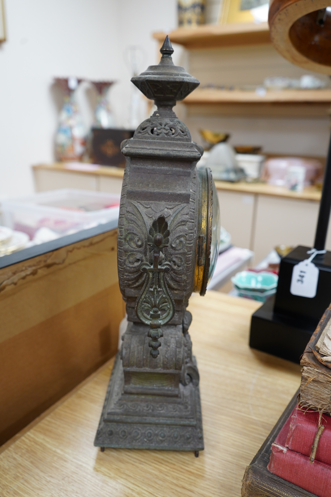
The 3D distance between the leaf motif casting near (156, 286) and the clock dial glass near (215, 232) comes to 8.8 centimeters.
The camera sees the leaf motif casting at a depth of 40.1 centimeters.
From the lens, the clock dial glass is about 45.4 centimeters away.
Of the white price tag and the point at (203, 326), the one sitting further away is the point at (203, 326).
